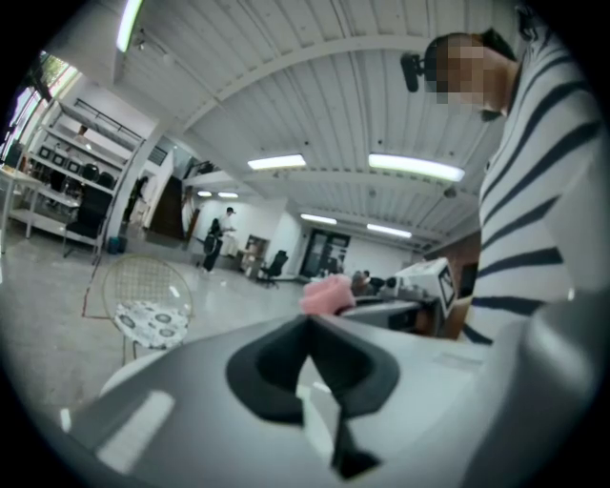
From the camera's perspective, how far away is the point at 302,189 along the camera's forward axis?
12.056 ft

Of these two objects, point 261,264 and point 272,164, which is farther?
point 261,264

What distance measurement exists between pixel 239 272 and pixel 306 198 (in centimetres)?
299.7

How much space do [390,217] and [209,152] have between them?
192.83 inches

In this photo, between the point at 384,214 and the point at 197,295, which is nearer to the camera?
the point at 197,295

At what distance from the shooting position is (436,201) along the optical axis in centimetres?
220.1

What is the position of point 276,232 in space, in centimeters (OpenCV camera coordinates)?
(-87.6, -36.5, 417.4)

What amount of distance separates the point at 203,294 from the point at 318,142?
10.074ft

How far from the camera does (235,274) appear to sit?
3.748 metres

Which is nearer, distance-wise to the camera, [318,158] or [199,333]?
[199,333]

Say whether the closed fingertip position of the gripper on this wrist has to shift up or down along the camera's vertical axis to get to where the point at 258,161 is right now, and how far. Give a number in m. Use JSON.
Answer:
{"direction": "up", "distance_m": 1.552}

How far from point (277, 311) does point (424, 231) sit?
4.323 m

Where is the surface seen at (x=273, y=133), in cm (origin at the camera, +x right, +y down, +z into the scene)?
(-57.8, -190.8, 208.8)

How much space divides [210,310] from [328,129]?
9.892 feet

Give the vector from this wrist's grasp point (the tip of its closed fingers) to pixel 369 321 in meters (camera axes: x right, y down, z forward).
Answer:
(0.057, 0.027, 0.023)

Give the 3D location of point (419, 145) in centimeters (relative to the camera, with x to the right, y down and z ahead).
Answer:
(148.5, -130.4, 137.2)

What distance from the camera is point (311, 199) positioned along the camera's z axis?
4152mm

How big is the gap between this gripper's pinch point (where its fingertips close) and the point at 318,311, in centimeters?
3.0

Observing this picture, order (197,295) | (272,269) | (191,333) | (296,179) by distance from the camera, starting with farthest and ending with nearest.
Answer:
(272,269)
(296,179)
(197,295)
(191,333)

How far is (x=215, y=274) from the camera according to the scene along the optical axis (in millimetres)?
3067

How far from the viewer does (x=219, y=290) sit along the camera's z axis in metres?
2.366

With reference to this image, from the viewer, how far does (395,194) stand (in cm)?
261.9

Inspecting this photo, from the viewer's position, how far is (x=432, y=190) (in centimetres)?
190.4

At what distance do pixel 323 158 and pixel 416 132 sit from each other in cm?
156.3

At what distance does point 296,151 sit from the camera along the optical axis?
7.858ft

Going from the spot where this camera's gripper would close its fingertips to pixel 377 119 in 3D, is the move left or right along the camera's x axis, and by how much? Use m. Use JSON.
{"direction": "right", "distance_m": 0.858}

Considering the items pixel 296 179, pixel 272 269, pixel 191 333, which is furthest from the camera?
pixel 272 269
